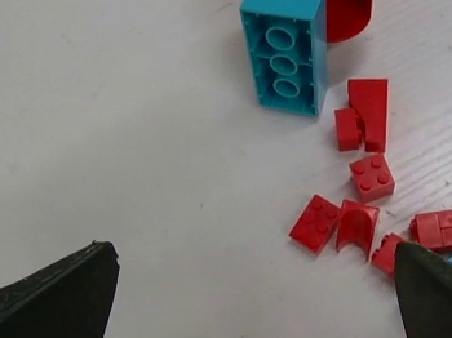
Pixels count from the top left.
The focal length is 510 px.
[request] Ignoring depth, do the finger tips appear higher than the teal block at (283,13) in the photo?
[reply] no
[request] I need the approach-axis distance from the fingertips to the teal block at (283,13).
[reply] approximately 4.0 in
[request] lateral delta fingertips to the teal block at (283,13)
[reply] right by 0.4 in
